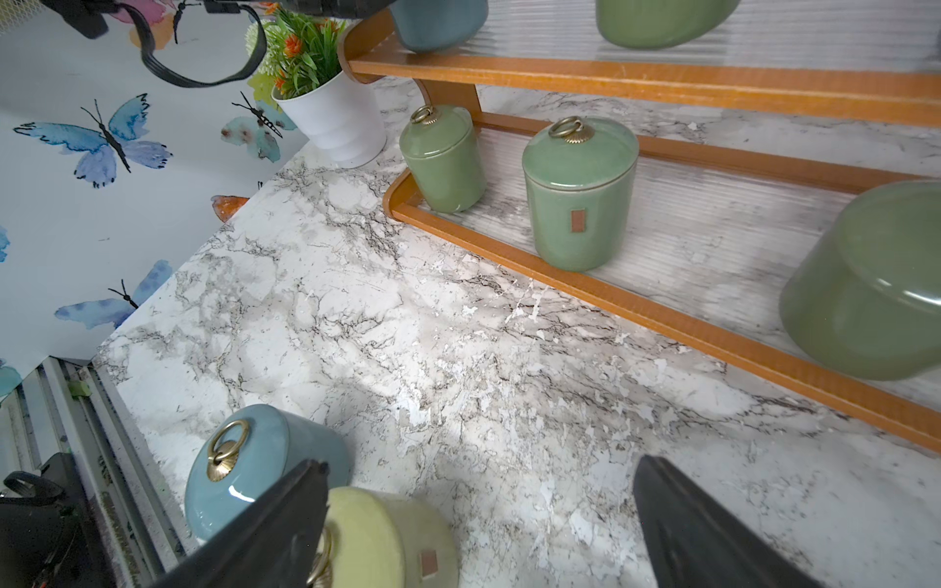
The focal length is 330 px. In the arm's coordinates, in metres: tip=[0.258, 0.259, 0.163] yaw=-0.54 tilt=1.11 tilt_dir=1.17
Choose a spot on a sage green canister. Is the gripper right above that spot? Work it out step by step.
Sage green canister: pixel (860, 297)
Where the gripper would land: (536, 519)
Error right in the picture ≈ 0.173 m
Error up in the picture ≈ 0.078 m
Picture right, in the arm's axes = (cos(yaw), sin(yaw)) = (cos(-0.54), sin(-0.54)) = (0.858, -0.514)
Picture up, in the arm's axes = (-sin(yaw), cos(yaw)) = (0.514, 0.858)
Move = error right * picture right + error up * picture up = 0.173 * (0.858, -0.514) + 0.078 * (0.514, 0.858) = (0.189, -0.022) m
New position = tip + move = (0.258, 0.259) + (0.189, -0.022) = (0.447, 0.237) m
Length of the move = sqrt(0.189^2 + (-0.022)^2) = 0.190 m
Lined up (within 0.02 m)? 0.190 >= 0.02, so no
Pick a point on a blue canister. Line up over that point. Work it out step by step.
Blue canister: pixel (262, 439)
Where the gripper would land: (536, 519)
Error right in the picture ≈ -0.161 m
Error up in the picture ≈ 0.037 m
Picture right, in the arm's axes = (cos(yaw), sin(yaw)) = (cos(-0.54), sin(-0.54)) = (0.858, -0.514)
Picture up, in the arm's axes = (-sin(yaw), cos(yaw)) = (0.514, 0.858)
Move = error right * picture right + error up * picture up = -0.161 * (0.858, -0.514) + 0.037 * (0.514, 0.858) = (-0.119, 0.115) m
New position = tip + move = (0.258, 0.259) + (-0.119, 0.115) = (0.139, 0.374) m
Length of the move = sqrt((-0.119)^2 + 0.115^2) = 0.165 m
Lined up to begin with (within 0.02 m)? 0.165 >= 0.02, so no
